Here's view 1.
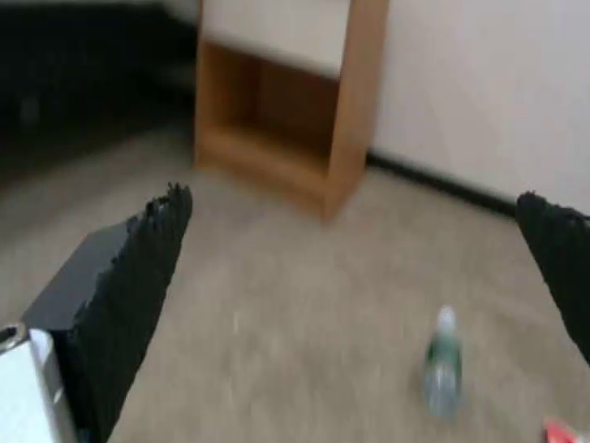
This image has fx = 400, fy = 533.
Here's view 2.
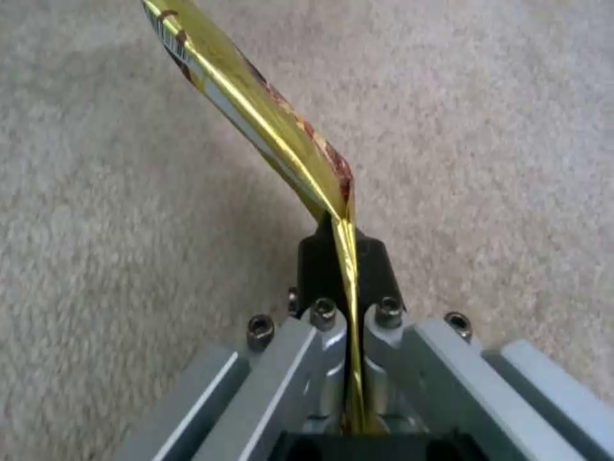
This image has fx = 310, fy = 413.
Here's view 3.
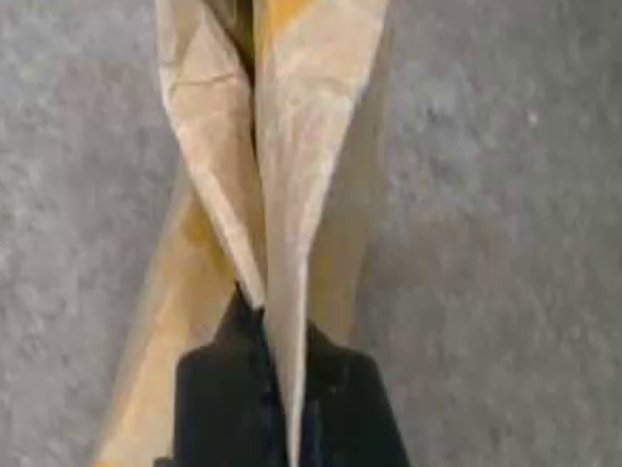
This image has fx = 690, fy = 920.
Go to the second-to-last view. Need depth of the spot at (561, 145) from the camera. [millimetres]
262 mm
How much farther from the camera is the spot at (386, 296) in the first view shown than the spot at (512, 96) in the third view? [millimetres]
534 mm
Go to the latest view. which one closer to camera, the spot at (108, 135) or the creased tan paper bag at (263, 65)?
The creased tan paper bag at (263, 65)
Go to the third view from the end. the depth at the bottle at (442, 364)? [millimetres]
591 mm
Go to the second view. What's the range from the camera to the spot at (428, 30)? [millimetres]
277 mm
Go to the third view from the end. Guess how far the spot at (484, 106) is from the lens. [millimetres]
1089 mm
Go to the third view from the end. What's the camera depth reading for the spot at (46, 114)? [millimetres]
1245 mm
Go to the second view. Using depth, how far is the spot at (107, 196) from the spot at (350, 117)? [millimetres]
137 mm
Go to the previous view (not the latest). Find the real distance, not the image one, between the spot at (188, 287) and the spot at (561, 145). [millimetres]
303 mm
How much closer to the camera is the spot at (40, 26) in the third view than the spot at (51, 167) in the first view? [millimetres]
746 mm
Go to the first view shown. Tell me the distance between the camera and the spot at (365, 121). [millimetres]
1101 mm
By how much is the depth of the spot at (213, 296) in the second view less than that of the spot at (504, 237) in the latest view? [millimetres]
95 mm
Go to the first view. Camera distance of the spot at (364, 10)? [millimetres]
873 mm
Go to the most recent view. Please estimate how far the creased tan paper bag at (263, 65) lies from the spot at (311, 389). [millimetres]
50 mm
